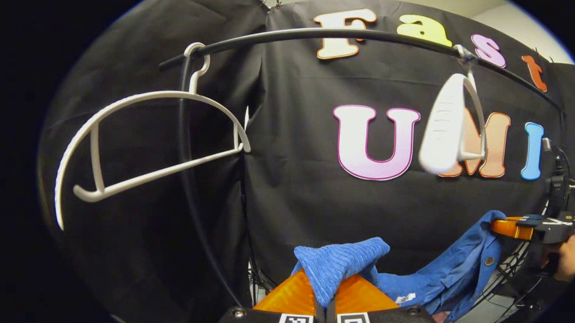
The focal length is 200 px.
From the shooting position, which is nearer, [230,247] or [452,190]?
[452,190]

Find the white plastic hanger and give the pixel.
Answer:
(450, 125)

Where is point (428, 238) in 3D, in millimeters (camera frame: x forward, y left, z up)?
(527, -524, -331)

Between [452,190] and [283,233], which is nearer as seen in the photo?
[452,190]

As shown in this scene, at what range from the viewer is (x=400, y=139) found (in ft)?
1.920

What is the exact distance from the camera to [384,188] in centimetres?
59.8

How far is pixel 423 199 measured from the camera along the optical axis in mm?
541

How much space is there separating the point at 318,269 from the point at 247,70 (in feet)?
2.461

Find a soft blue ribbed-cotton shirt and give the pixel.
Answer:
(444, 275)

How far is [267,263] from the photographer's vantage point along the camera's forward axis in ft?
2.621

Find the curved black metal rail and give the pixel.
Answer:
(323,33)

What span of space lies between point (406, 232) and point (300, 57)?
2.923 feet

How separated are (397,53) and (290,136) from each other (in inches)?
22.17

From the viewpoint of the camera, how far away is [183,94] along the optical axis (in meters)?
0.190

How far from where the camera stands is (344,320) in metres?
0.052

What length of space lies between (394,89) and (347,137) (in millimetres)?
276

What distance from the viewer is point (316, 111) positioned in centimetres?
68.8

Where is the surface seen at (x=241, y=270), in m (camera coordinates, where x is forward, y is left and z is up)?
(0.730, 0.237, -0.548)

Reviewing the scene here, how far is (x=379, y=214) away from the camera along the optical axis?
0.603 meters
